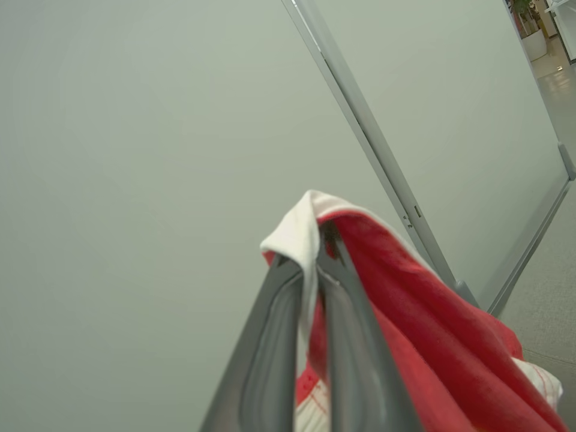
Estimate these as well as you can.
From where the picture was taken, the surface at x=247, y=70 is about 22.4 inches away.
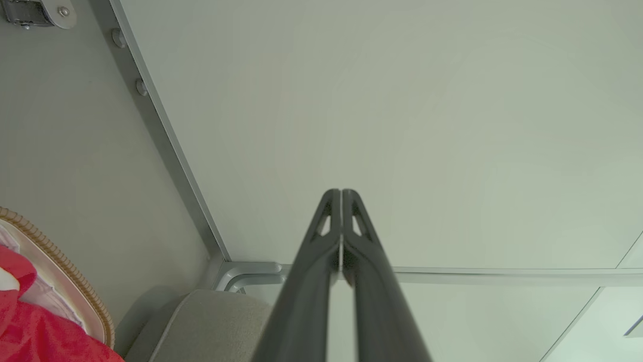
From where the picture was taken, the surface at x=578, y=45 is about 17.8 inches away.
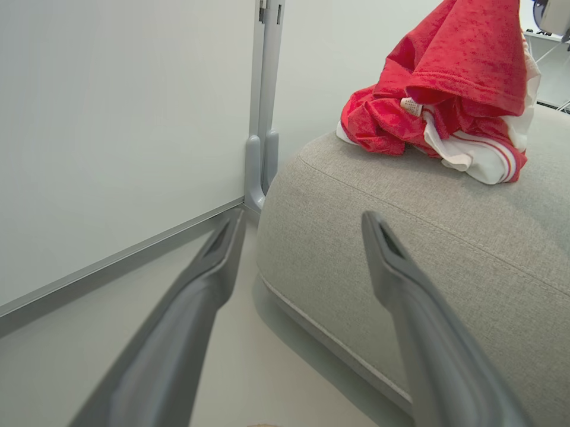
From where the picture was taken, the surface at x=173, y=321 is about 2.7 inches away.
